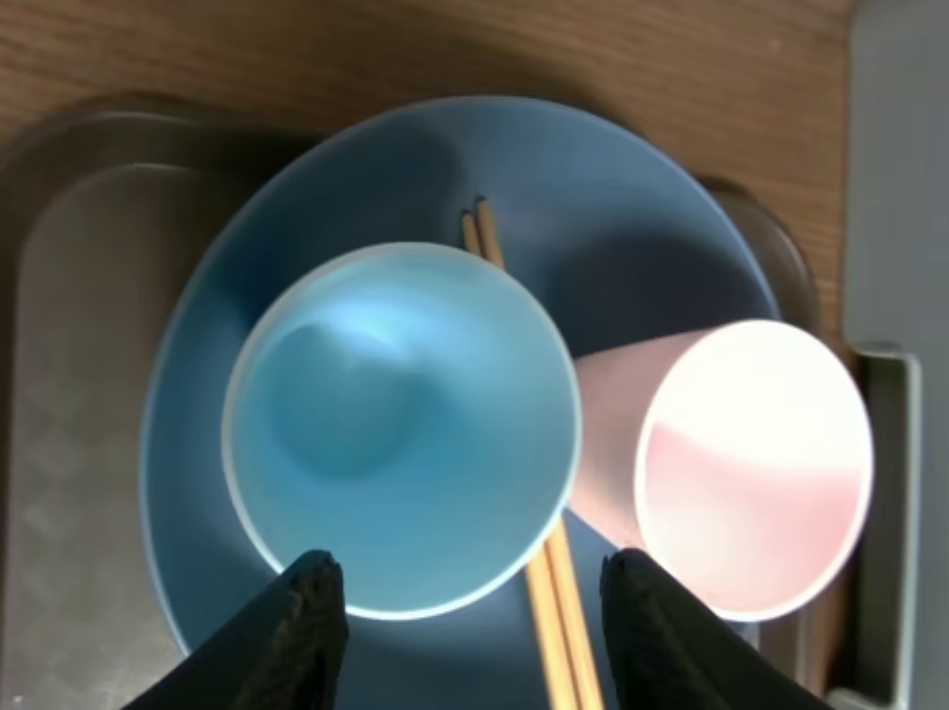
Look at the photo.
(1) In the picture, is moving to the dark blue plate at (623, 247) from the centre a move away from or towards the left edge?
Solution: Away from
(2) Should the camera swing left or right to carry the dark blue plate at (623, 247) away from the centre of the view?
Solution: Left
